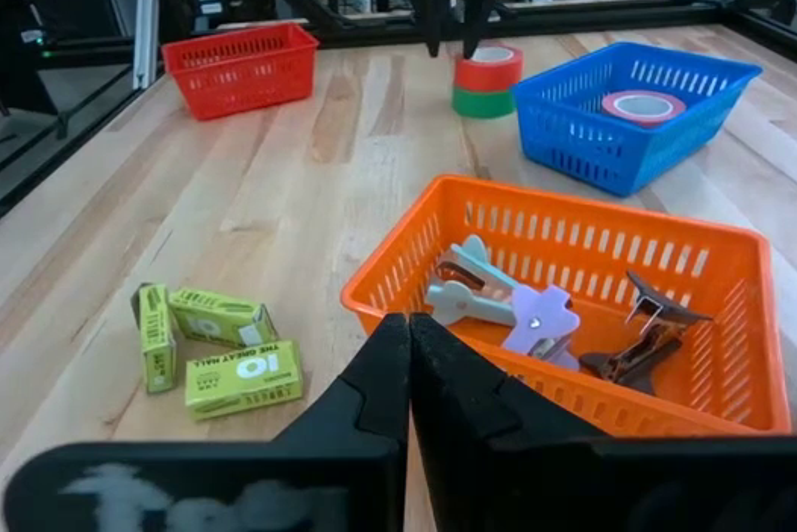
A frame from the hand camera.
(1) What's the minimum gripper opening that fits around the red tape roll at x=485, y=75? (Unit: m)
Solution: approx. 0.060m
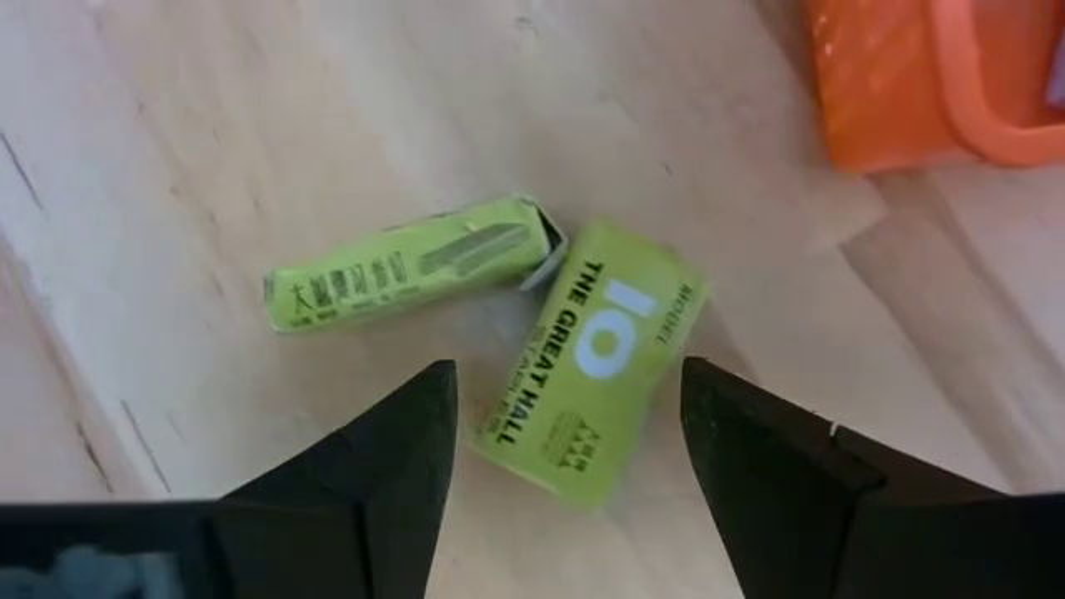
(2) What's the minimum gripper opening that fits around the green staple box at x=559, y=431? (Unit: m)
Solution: approx. 0.027m
